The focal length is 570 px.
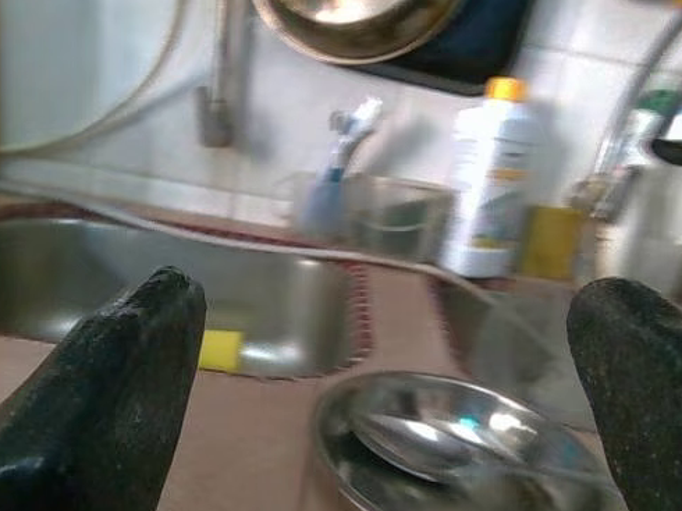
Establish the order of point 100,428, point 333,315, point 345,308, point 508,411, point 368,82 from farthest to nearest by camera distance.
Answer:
point 368,82, point 333,315, point 345,308, point 508,411, point 100,428

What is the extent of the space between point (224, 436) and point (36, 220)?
46.5 centimetres

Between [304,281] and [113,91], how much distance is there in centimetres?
33.9

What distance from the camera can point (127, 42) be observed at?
2.242 feet

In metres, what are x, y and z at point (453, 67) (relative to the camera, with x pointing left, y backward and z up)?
(-0.129, -0.648, 0.216)

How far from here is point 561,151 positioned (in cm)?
70.6

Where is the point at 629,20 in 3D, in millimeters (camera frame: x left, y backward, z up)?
(-341, -666, 277)

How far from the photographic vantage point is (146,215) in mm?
692

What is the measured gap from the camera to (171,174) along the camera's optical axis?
2.378 feet

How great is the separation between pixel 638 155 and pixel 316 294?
404mm

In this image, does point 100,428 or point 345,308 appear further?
point 345,308

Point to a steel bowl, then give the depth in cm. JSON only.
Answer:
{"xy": [471, 476], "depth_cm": 28.7}

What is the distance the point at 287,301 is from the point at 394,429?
38.0 cm

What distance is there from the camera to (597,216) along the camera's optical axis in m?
0.661

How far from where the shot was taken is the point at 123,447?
0.217 ft

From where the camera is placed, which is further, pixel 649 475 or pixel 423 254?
pixel 423 254

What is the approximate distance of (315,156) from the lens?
2.344 ft

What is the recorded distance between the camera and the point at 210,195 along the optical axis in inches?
28.78
